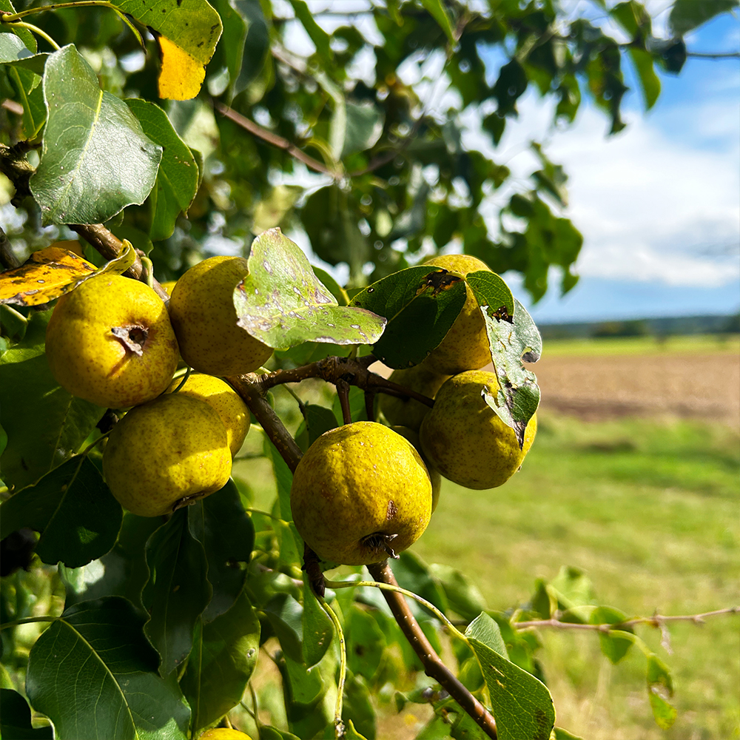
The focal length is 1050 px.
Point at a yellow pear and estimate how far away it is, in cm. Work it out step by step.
Position in the image: (361, 495)
Edges: (318, 554), (401, 437)
Apparent span = sqrt((401 - 318)^2 + (554 - 437)^2) = 143 px
Real span: about 4.5 cm
Distance = focal length * real span / apparent span = 1050 * 4.5 / 143 = 33.0 cm
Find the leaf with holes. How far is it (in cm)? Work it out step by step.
Position in the image: (294, 301)
Edges: (249, 267), (373, 342)
Apparent span = sqrt((373 - 249)^2 + (342 - 267)^2) = 145 px
Real span: about 4.3 cm
Distance = focal length * real span / apparent span = 1050 * 4.3 / 145 = 31.1 cm
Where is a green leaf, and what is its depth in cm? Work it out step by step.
Position in the image: (89, 149)
Edges: (69, 46), (103, 220)
Apparent span = sqrt((103 - 69)^2 + (220 - 46)^2) = 177 px
Real span: about 5.5 cm
Distance = focal length * real span / apparent span = 1050 * 5.5 / 177 = 32.6 cm
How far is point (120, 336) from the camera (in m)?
0.319
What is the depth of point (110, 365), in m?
0.319
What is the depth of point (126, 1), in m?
0.368
